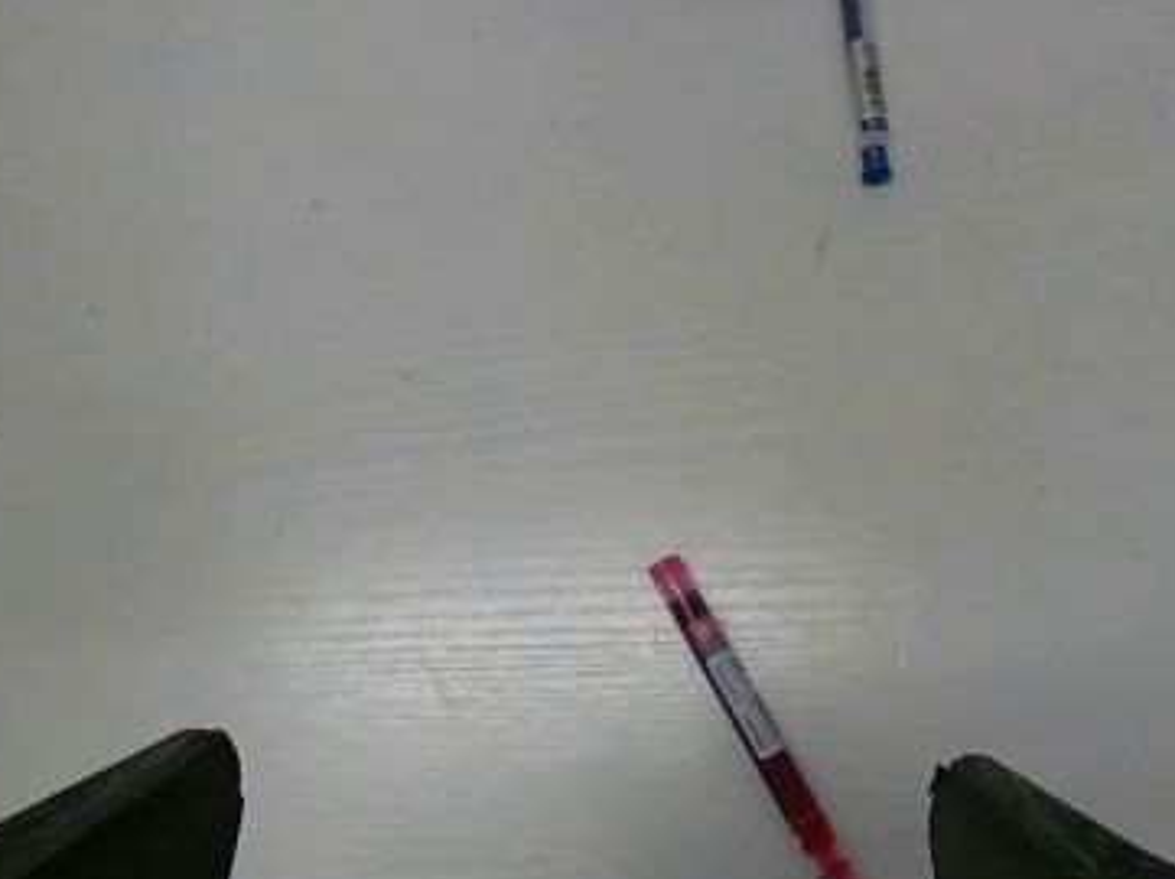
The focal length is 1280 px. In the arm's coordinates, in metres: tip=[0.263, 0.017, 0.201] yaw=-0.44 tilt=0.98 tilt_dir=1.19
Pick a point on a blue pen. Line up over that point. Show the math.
Blue pen: pixel (877, 128)
Going straight down, the gripper lands at: (676, 761)
Error right in the image ≈ 0.054 m
Error up in the image ≈ 0.168 m
Image right, in the arm's axes = (cos(yaw), sin(yaw)) = (cos(-0.44), sin(-0.44)) = (0.905, -0.426)
Image up, in the arm's axes = (-sin(yaw), cos(yaw)) = (0.426, 0.905)
Move = error right × image right + error up × image up = 0.054 × (0.905, -0.426) + 0.168 × (0.426, 0.905) = (0.120, 0.129) m
Target = tip + move = (0.263, 0.017) + (0.120, 0.129) = (0.383, 0.146) m
Length of the move = √(0.120² + 0.129²) = 0.176 m
Lined up before moving (within 0.02 m)? 0.176 ≥ 0.02, so no
